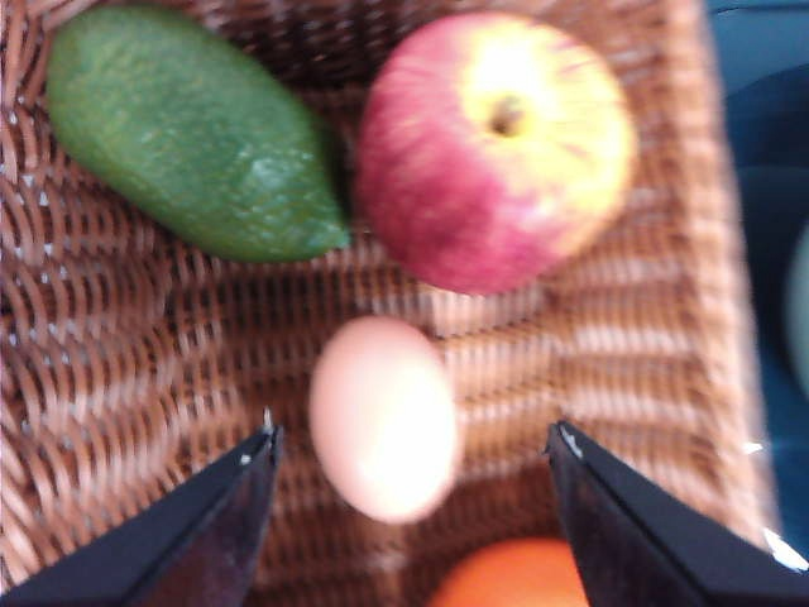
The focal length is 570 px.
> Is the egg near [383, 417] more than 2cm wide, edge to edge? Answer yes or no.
yes
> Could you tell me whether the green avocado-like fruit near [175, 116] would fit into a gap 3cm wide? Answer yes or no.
no
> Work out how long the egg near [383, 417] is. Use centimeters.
6.0cm
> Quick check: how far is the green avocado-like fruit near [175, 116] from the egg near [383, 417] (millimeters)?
91mm
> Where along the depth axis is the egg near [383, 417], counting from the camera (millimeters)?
158mm
